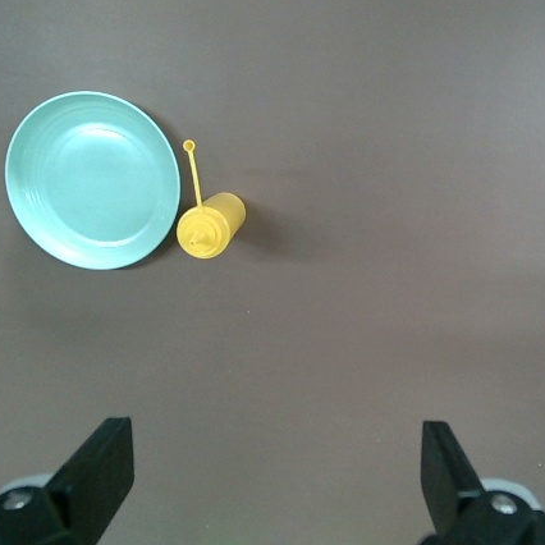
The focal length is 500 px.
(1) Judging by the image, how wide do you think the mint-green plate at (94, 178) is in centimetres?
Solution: ~19.8 cm
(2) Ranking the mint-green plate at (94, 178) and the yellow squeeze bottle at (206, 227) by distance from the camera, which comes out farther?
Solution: the mint-green plate
